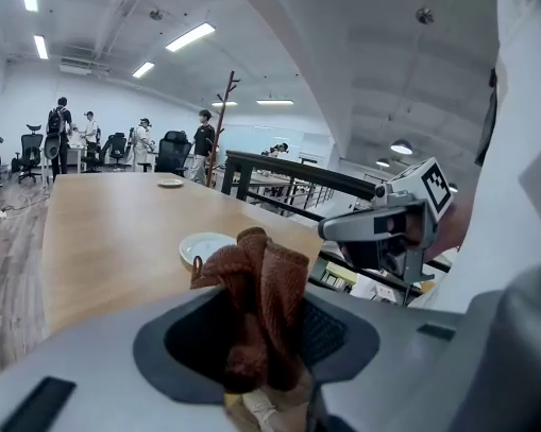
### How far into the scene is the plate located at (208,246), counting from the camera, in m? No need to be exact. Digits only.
0.37

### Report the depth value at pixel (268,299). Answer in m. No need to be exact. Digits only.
0.08

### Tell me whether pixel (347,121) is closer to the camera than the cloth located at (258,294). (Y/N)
N.

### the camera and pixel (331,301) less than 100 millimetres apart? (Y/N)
Y.

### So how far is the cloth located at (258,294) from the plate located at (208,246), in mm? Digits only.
318

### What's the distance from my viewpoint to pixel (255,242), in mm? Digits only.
97

